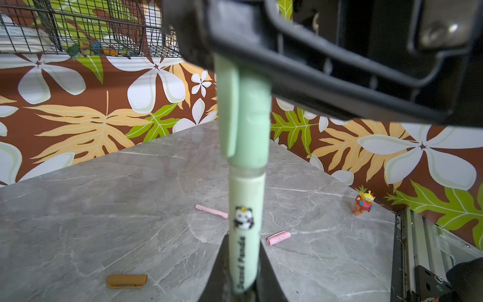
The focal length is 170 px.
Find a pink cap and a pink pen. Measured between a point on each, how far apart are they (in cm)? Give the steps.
Pink cap: pixel (284, 235), depth ≈ 38.0 cm
Pink pen: pixel (198, 206), depth ≈ 40.3 cm
Difference in the image plane ≈ 20.4 cm
Depth difference = 40.3 − 38.0 = 2.3 cm
Straight-line distance = √(difference in the image plane² + depth difference²) = √(20.4² + 2.3²) = 20.5 cm
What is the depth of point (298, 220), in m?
0.431
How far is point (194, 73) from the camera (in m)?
0.600
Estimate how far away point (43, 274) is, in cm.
26.7
